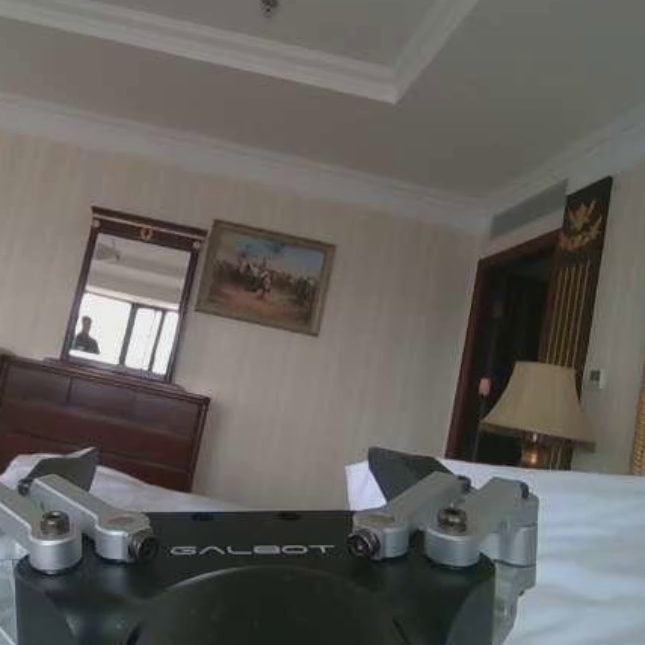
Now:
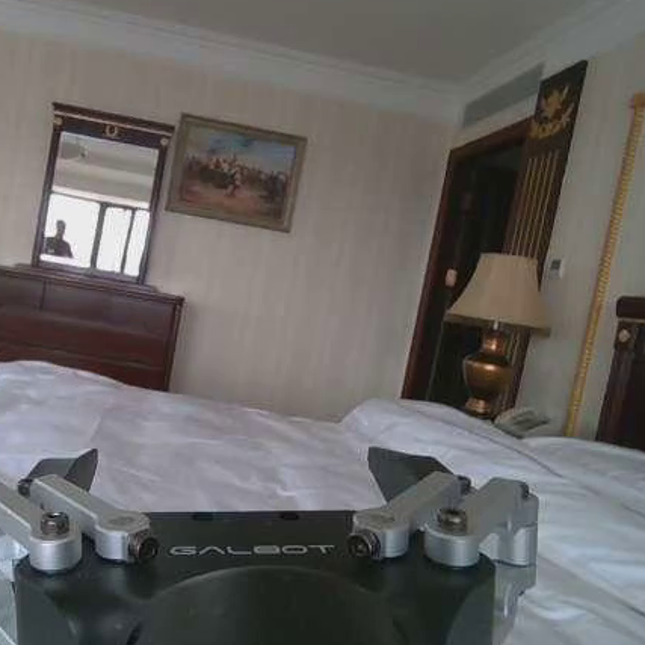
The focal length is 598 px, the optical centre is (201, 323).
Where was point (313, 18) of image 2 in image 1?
[342, 135]
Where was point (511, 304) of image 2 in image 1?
[550, 415]
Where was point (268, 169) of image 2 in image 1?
[297, 274]
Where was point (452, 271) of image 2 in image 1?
[486, 379]
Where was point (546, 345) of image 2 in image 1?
[590, 459]
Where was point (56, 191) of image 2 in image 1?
[90, 290]
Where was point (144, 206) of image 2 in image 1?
[174, 307]
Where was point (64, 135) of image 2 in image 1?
[100, 236]
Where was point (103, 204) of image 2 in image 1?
[134, 305]
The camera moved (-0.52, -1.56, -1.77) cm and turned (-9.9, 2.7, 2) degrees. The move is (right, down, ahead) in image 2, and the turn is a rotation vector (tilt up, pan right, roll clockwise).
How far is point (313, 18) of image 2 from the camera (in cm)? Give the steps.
Same point in image 1: (342, 135)
Lens distortion: small
With the camera's turn undone = (342, 135) rotated by (9.9, -2.7, -2) degrees = (313, 12)
Disparity in y = 12 - 18 = -6 px, too small to triangulate
Estimated depth ≈ 321.9 cm
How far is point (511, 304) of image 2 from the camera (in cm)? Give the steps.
Same point in image 1: (550, 415)
Lens distortion: small
With the camera's turn undone = (550, 415) rotated by (9.9, -2.7, -2) degrees = (511, 299)
Disparity in y = 299 - 304 = -5 px, too small to triangulate
Estimated depth ≈ 249.4 cm
